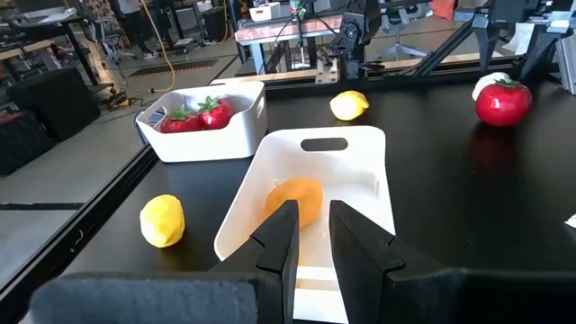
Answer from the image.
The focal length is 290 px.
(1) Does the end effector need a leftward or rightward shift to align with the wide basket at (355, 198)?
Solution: Right.
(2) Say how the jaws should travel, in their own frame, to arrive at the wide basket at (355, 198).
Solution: Right 69 mm, down 104 mm, forward 222 mm.
